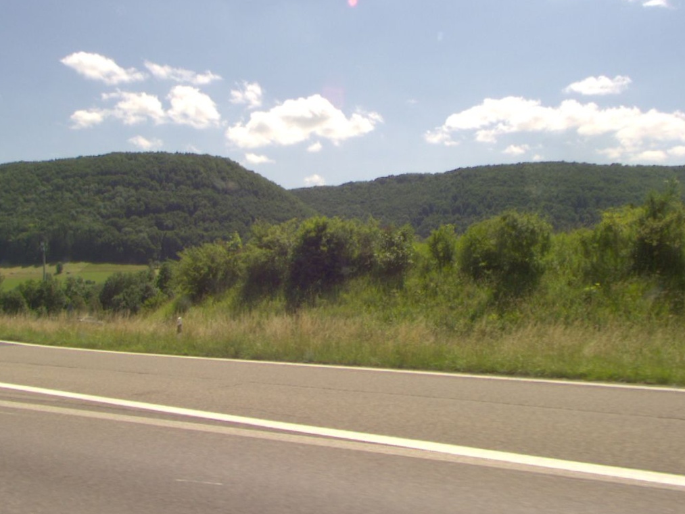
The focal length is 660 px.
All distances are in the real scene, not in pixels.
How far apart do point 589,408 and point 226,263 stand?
1157 inches

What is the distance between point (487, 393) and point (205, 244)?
29342mm

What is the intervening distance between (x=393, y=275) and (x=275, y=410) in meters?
22.3

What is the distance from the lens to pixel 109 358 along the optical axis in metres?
16.9

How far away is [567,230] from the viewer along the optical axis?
29678mm

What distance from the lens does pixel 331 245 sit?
1247 inches

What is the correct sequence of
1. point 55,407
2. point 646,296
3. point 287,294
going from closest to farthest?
point 55,407, point 646,296, point 287,294

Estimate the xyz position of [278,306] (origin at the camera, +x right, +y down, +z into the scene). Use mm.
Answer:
(-3045, 2266, 31038)

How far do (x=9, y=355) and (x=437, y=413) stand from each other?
45.7 ft

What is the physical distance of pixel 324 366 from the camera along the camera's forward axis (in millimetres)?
14656

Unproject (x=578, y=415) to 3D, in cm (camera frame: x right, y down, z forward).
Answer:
(298, 195, 865)

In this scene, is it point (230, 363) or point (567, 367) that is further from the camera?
point (230, 363)

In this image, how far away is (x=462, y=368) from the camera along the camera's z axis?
13.6 m

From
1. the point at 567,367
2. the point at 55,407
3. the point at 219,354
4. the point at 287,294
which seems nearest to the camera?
the point at 55,407

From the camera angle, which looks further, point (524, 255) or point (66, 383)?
point (524, 255)

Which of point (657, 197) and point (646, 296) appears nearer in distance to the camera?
point (646, 296)

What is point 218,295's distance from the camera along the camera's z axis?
3517cm

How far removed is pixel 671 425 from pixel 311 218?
84.2ft

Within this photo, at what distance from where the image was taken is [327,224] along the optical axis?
32.7m

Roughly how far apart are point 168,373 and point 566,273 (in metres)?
18.7

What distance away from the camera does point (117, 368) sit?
14198 millimetres

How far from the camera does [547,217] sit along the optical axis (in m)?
28.5

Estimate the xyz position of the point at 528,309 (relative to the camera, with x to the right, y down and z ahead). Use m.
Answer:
(6.91, 1.91, 25.49)
